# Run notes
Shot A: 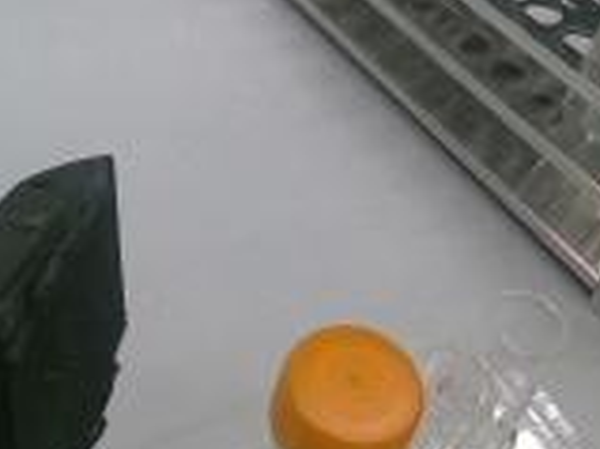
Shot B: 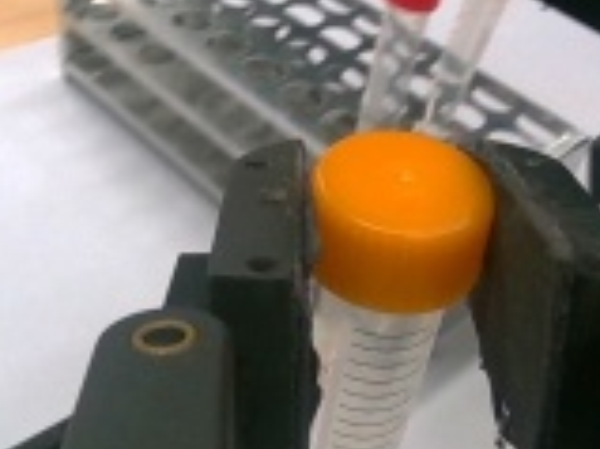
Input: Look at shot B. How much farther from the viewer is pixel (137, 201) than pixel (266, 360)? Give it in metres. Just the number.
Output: 0.298
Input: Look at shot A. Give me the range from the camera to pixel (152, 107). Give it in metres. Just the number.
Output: 0.336
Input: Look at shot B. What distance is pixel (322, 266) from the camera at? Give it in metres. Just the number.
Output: 0.101
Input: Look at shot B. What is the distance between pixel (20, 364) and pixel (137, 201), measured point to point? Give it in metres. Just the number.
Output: 0.100
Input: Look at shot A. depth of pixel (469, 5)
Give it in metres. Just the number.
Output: 0.302
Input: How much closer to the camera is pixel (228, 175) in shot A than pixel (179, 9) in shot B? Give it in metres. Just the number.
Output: 0.050
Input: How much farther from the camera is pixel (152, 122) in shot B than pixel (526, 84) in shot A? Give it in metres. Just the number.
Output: 0.091
